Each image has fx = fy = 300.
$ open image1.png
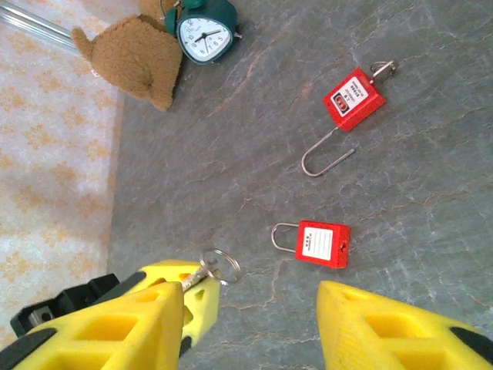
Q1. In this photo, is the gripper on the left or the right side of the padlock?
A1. left

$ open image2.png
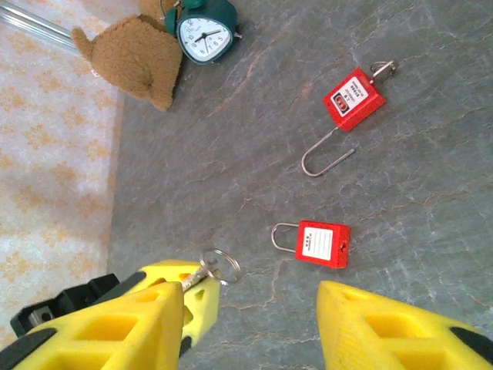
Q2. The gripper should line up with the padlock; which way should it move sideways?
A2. right

